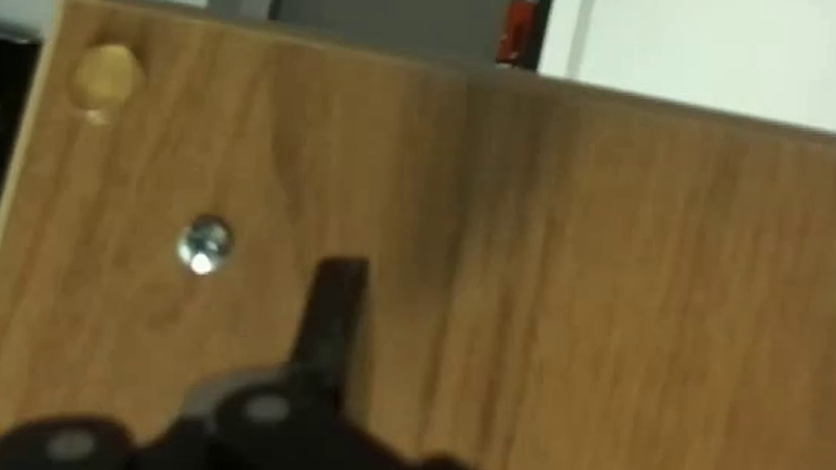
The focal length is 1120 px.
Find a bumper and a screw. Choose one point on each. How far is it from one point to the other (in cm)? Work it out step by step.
Bumper: at (106, 78), depth ≈ 18.7 cm
Screw: at (206, 244), depth ≈ 18.3 cm
Difference across the image ≈ 3.3 cm
Depth difference = 18.7 − 18.3 = 0.4 cm
Straight-line distance = √(difference across the image² + depth difference²) = √(3.3² + 0.4²) = 3.3 cm
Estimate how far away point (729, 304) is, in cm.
17.6
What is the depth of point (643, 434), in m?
0.175
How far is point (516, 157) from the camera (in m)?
0.180
